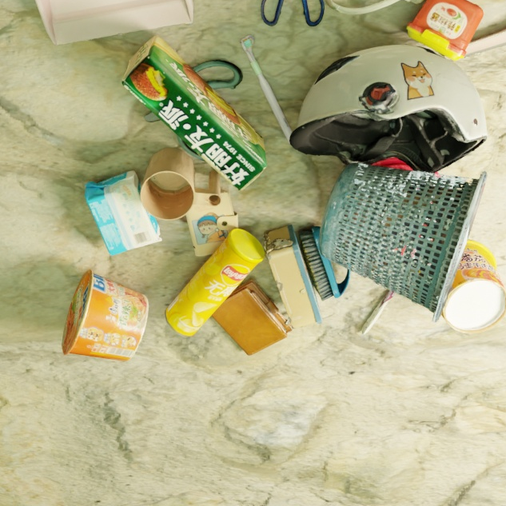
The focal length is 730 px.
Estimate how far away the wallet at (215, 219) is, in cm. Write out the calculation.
Edges: (205, 192), (205, 256)
Real span ≈ 10.8 cm
Span in the image = 256 - 192 = 64 px
Depth = focal length · real span / span in the image = 730 · 10.8 / 64 = 123.2 cm
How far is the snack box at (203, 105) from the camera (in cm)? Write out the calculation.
Edges: (135, 53), (257, 176)
Real span ≈ 25.7 cm
Span in the image = √((257 - 135)² + (176 - 53)²) = 173 px
Depth = focal length · real span / span in the image = 730 · 25.7 / 173 = 108.4 cm
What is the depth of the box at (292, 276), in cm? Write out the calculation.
Edges: (275, 228), (309, 325)
Real span ≈ 17.6 cm
Span in the image = √((309 - 275)² + (325 - 228)²) = 103 px
Depth = focal length · real span / span in the image = 730 · 17.6 / 103 = 124.7 cm
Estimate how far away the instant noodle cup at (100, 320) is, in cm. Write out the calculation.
Edges: (91, 270), (70, 353)
Real span ≈ 14.9 cm
Span in the image = √((91 - 70)² + (353 - 270)²) = 86 px
Depth = focal length · real span / span in the image = 730 · 14.9 / 86 = 126.5 cm
